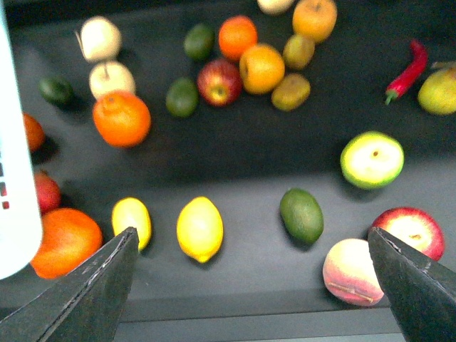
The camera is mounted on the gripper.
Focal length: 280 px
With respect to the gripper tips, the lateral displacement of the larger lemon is 47mm to the left.
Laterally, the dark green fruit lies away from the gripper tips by 93mm to the right.
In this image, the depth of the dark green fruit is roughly 394mm.
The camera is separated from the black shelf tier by 487mm.
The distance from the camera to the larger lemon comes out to 387mm.
